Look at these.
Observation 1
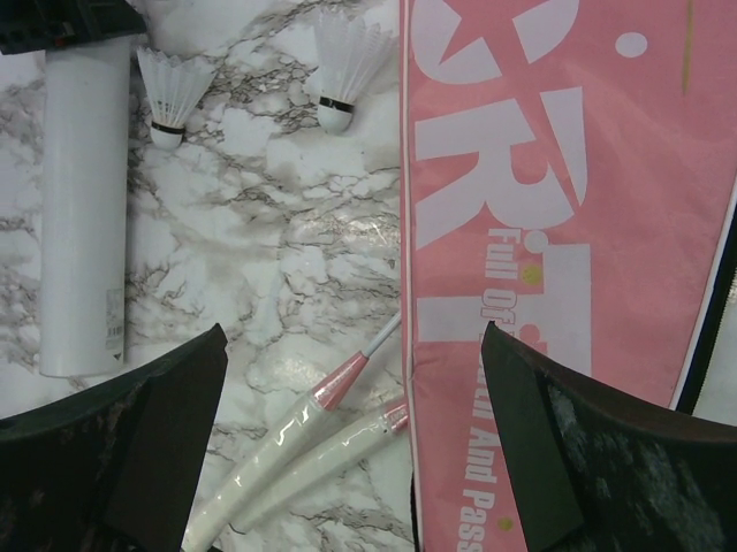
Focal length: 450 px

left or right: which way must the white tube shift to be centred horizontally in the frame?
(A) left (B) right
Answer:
(B) right
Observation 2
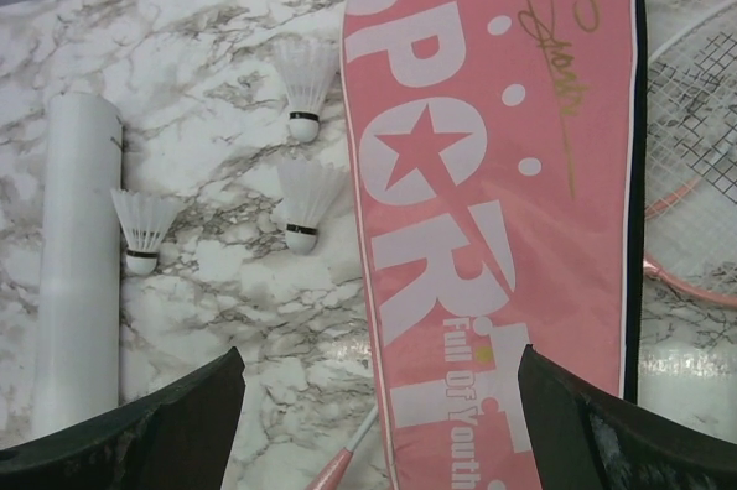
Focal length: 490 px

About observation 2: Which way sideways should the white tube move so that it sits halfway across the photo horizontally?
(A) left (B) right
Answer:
(B) right
